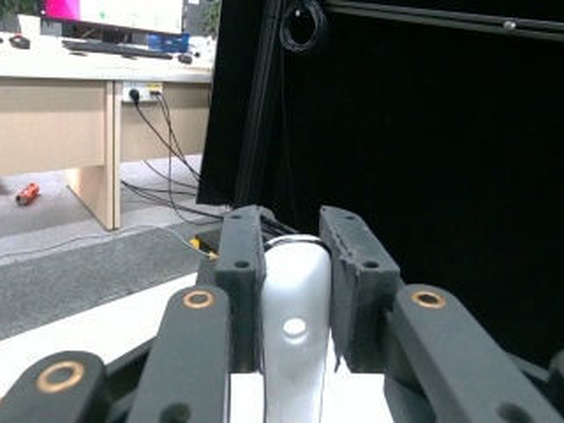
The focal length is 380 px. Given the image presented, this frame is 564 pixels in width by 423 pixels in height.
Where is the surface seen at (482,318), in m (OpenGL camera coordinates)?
(0.597, -0.320, -1.178)

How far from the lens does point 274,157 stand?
1.600 m

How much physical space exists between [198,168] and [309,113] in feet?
2.070

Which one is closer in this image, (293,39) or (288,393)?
(288,393)

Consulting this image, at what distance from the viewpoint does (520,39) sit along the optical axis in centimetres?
97.6

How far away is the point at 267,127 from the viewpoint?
1516 mm

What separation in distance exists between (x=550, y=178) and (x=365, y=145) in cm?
53.0

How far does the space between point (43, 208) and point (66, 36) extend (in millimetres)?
809

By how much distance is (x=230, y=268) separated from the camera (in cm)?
7.5

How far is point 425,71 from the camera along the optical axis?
114.3cm

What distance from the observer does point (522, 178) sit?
1.038 m

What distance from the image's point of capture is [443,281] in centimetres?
123.6

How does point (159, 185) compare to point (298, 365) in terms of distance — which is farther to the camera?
point (159, 185)

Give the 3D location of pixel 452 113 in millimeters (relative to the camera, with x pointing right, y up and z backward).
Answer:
(484, 280, -1123)

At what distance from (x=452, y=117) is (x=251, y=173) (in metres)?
0.783

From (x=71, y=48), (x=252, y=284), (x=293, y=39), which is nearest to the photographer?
(x=252, y=284)

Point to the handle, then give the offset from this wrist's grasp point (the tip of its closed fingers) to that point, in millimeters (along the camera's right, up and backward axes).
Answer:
[291, 325], offset (0, -16, 35)

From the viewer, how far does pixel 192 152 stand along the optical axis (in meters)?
1.808
